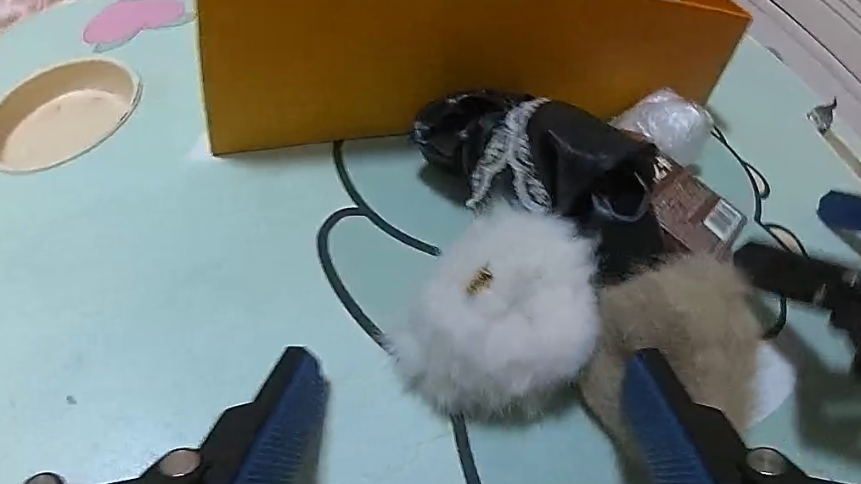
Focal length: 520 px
A list of the two items meant to run from right to left was accidentally written left to right. Which item heads that mistaken list, the white fur pompom located at [501, 330] or the brown fur pompom located at [684, 307]?
The white fur pompom.
Does the left half of the photo contain less or more of the brown fur pompom located at [684, 307] than the right half?
Less.
